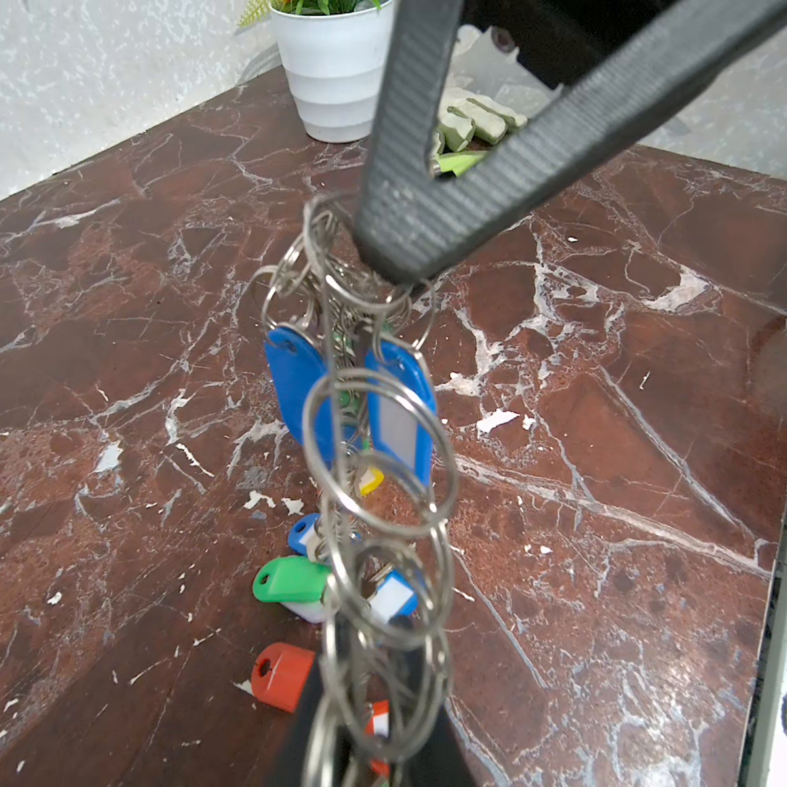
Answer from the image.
- the green tag @ <288, 579> distance along gripper axis: 0.091 m
- TCP delta to the red tag @ <281, 671>: left 0.037 m, down 0.102 m and forward 0.061 m
- the green tag @ <288, 579> L/R: left
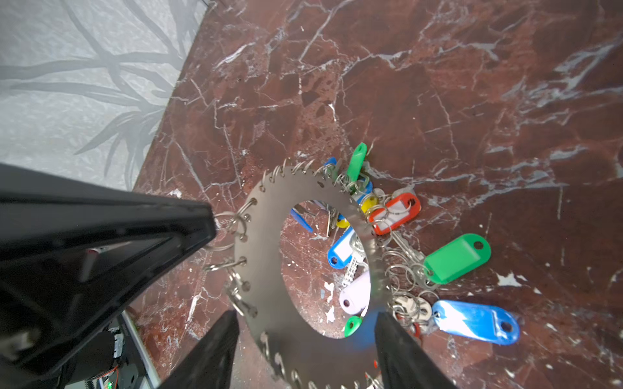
- the keys distance along gripper axis: 0.065 m
- the keys L/R: right
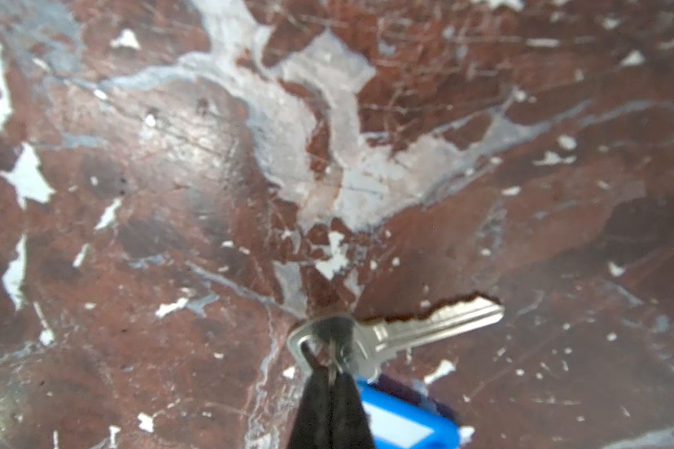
- the blue-tagged key @ <428, 322> distance along gripper axis: 0.007 m
- the blue-tagged key @ <428, 322> L/R: right
